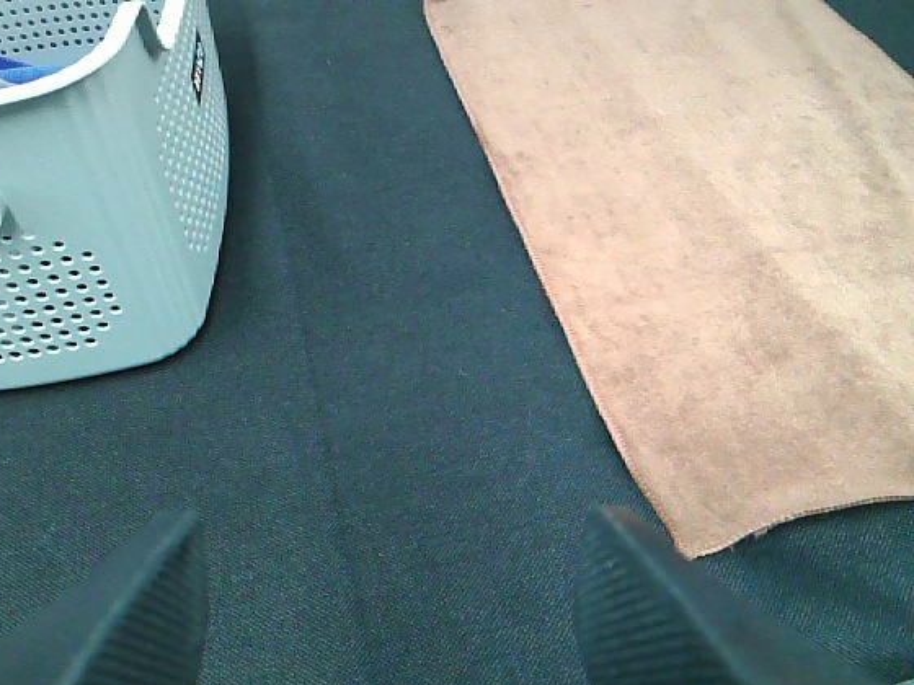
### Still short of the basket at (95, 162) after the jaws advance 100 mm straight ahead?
Yes.

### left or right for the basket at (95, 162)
Left!

